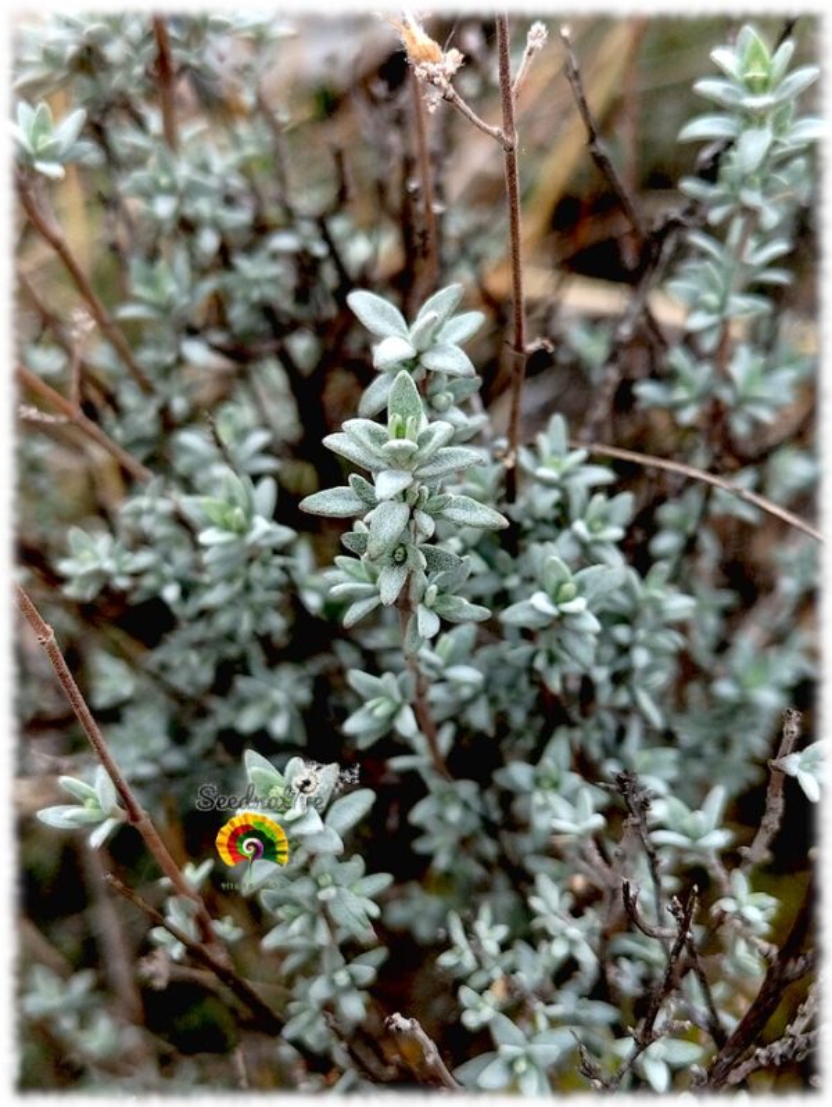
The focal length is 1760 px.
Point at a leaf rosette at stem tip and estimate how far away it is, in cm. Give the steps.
Location: (398, 503)
Endpoints: (387, 606), (412, 378)
Size in pixels = sqrt((412 - 387)^2 + (606 - 378)^2) = 229 px
True size: about 2.4 cm
Depth = focal length * true size / size in pixels = 1760 * 2.4 / 229 = 18.4 cm
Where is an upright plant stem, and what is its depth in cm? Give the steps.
Location: (513, 248)
Endpoints: (505, 15), (513, 502)
Size in pixels = sqrt((513 - 505)^2 + (502 - 15)^2) = 487 px
True size: about 5.3 cm
Depth = focal length * true size / size in pixels = 1760 * 5.3 / 487 = 19.2 cm
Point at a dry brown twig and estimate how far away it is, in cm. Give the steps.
Location: (437, 90)
Endpoints: (499, 15), (516, 498)
Size in pixels = sqrt((516 - 499)^2 + (498 - 15)^2) = 483 px
True size: about 5.1 cm
Depth = focal length * true size / size in pixels = 1760 * 5.1 / 483 = 18.6 cm
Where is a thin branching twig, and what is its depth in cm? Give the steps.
Location: (110, 762)
Endpoints: (15, 585), (212, 942)
Size in pixels = sqrt((212 - 15)^2 + (942 - 585)^2) = 408 px
True size: about 4.5 cm
Depth = focal length * true size / size in pixels = 1760 * 4.5 / 408 = 19.4 cm
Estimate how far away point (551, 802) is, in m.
0.220
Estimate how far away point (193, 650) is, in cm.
25.2
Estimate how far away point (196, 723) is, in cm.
26.3
